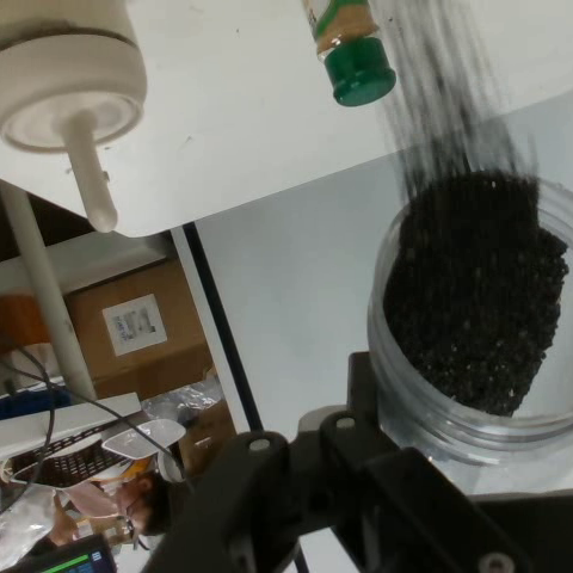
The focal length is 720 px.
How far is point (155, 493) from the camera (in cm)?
230.3
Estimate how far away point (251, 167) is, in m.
0.781
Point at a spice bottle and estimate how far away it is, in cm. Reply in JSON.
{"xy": [344, 29], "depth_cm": 38.4}
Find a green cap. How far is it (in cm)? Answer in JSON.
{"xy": [363, 76], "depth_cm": 38.1}
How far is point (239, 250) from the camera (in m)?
1.174
